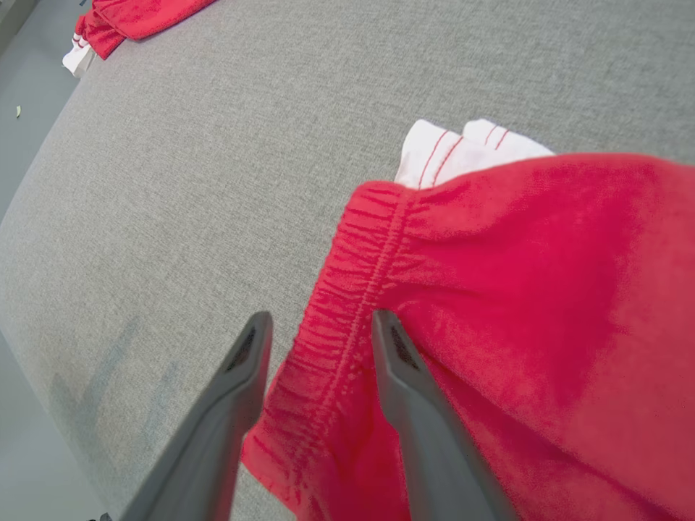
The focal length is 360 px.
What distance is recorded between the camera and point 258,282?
0.178m

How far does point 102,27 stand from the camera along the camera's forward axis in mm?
362

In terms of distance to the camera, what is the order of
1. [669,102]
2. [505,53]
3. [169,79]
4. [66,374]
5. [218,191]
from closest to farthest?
[669,102] < [505,53] < [218,191] < [66,374] < [169,79]

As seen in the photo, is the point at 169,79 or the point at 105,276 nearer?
the point at 105,276

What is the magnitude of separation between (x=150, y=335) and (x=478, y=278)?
0.184 meters

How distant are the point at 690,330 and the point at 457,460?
9.0 centimetres

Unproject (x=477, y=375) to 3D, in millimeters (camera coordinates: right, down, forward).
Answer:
(44, 40, 124)

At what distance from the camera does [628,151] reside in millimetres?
136

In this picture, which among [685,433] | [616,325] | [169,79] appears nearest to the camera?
[685,433]

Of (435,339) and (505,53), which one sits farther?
(505,53)

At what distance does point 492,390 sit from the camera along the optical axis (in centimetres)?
12.1

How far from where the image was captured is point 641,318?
11.3cm

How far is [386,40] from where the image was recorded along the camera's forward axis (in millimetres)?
204

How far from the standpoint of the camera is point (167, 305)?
0.202 meters

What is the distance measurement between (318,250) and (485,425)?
99 mm

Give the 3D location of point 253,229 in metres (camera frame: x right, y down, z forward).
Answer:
(-0.051, -0.017, 0.191)

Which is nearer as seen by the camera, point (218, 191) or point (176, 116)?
point (218, 191)

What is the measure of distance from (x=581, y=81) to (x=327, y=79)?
0.124m

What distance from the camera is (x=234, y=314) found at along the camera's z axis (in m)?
0.178

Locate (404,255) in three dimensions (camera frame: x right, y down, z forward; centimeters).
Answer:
(2.1, -0.2, 13.6)

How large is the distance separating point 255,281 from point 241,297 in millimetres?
11

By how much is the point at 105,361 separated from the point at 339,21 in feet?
0.861

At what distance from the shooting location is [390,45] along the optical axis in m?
0.202
